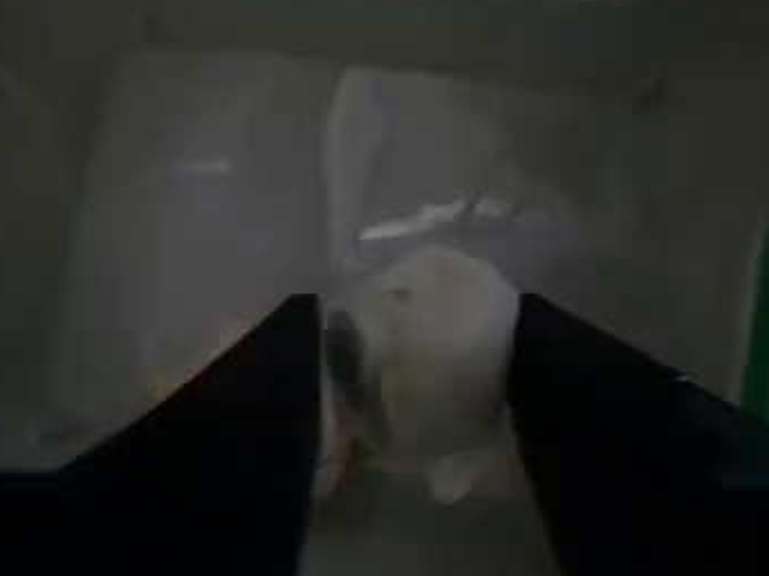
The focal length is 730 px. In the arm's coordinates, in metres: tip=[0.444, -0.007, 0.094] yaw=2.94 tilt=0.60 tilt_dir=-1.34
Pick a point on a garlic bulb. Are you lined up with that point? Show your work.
Garlic bulb: pixel (418, 341)
Where the gripper would land if lowered vertically: (422, 323)
Gap right in the picture ≈ 0.002 m
Gap up in the picture ≈ -0.003 m
Picture right, in the arm's axes = (cos(yaw), sin(yaw)) = (cos(2.94), sin(2.94)) = (-0.980, 0.200)
Picture up, in the arm's axes = (-sin(yaw), cos(yaw)) = (-0.200, -0.980)
Move = gap right × picture right + gap up × picture up = 0.002 × (-0.980, 0.200) + (-0.003) × (-0.200, -0.980) = (-0.001, 0.003) m
New position = tip + move = (0.444, -0.007) + (-0.001, 0.003) = (0.443, -0.004) m
Length of the move = √((-0.001)² + 0.003²) = 0.003 m
Lined up (within 0.02 m)? 0.003 < 0.02, so yes
